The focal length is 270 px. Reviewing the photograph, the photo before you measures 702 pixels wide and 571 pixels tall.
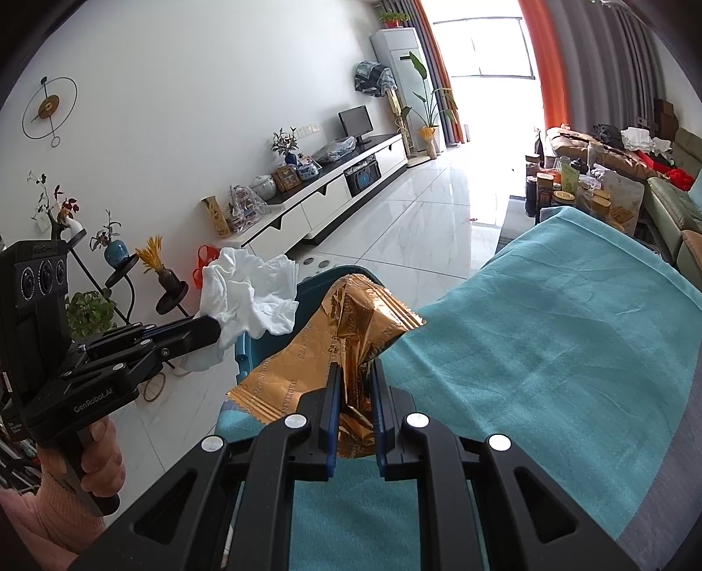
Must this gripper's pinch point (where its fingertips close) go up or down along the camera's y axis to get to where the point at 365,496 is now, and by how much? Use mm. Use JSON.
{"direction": "down", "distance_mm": 67}

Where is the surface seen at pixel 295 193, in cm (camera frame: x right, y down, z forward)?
(-36.6, -70.7, 160.0)

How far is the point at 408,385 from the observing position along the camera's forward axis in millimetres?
161

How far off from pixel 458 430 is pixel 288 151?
208.0 cm

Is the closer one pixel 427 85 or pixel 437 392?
pixel 437 392

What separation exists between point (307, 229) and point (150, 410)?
1.53m

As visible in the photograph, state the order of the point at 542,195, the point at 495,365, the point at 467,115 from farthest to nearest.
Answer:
the point at 467,115, the point at 542,195, the point at 495,365

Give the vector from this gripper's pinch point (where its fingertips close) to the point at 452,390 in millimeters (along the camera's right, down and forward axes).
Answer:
(59, 15, 21)

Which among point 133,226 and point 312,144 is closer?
point 133,226

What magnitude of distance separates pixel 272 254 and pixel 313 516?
1.59 metres

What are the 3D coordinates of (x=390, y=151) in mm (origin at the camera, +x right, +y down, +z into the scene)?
(351, -1440, 2232)

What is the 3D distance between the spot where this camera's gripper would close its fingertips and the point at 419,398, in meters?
0.05

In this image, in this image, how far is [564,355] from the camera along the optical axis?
0.450 feet

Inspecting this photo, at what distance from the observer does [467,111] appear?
2595 millimetres

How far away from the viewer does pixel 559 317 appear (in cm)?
15.6

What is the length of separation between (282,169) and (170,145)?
0.82 m

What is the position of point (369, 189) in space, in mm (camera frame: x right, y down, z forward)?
(131, -945, 2079)

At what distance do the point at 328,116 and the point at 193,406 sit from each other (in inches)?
95.84

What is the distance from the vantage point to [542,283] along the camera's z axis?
18.1 cm

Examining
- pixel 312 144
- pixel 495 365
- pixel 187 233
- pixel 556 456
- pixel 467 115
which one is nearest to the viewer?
pixel 556 456

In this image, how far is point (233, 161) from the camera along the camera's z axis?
1.50 meters

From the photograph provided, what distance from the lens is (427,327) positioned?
0.19 metres

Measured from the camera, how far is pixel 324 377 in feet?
0.36

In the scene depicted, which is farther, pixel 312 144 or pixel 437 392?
pixel 312 144

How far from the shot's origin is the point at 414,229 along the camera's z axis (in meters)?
1.66

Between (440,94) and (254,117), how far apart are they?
7.493 feet

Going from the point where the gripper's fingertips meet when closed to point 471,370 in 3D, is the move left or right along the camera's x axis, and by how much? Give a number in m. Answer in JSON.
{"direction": "right", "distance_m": 0.074}
